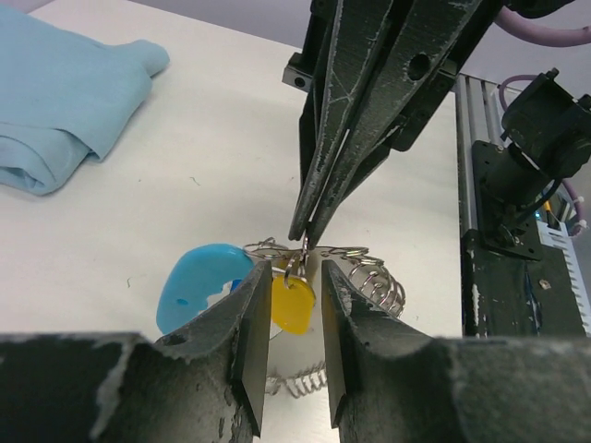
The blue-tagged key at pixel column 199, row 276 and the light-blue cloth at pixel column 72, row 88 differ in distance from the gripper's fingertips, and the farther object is the light-blue cloth.
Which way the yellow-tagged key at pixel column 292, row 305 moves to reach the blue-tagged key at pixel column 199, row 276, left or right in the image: left.
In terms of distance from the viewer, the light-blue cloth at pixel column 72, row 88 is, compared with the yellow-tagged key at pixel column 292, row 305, farther.
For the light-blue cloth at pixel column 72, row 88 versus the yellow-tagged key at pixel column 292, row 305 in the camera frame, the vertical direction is up.
